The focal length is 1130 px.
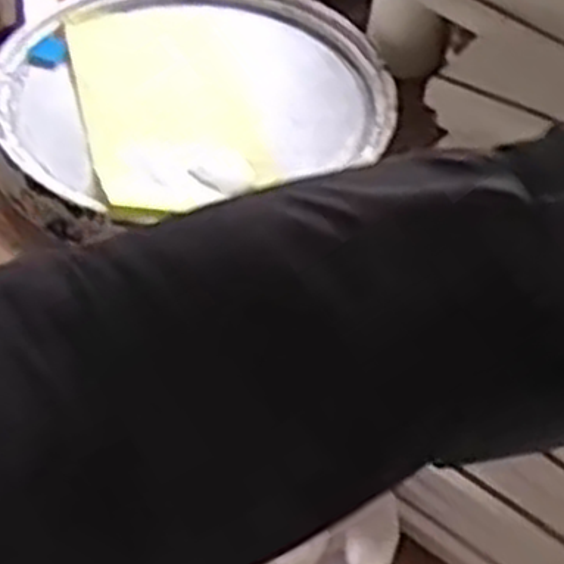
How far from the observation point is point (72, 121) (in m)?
0.766

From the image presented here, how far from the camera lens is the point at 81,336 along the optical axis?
29.4cm

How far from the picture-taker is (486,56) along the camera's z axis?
597mm

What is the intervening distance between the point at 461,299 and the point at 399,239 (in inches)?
1.26

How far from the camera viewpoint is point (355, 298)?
1.069 ft

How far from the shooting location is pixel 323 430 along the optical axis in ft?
1.086

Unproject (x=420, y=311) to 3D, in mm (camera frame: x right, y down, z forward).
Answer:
(41, 9, 340)

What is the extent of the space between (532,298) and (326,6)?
547 millimetres

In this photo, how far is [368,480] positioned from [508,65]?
12.81 inches

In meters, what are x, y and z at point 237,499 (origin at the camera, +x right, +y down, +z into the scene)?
(-0.012, 0.061, 0.323)

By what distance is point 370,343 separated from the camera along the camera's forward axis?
0.331 metres

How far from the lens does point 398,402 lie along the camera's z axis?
0.345 metres

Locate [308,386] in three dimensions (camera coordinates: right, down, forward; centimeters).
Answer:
(0.7, 2.9, 32.5)

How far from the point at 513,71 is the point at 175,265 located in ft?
1.147

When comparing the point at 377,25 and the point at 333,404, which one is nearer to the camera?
the point at 333,404

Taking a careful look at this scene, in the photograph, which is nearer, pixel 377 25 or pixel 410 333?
pixel 410 333

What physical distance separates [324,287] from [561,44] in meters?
0.324

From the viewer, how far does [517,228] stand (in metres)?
0.345

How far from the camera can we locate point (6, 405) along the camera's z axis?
0.280 m

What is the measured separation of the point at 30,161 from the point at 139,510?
467 millimetres
